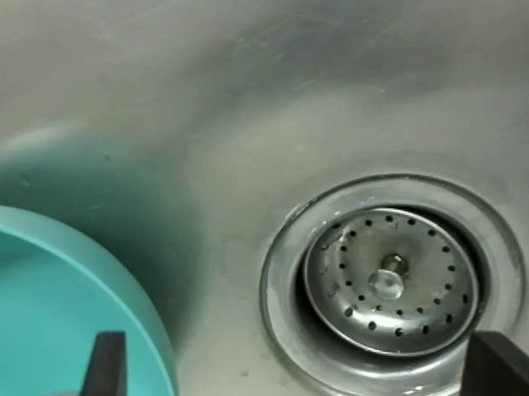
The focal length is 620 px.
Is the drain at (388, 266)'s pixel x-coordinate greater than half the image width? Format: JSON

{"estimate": "yes"}

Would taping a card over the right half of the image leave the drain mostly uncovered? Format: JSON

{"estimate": "no"}

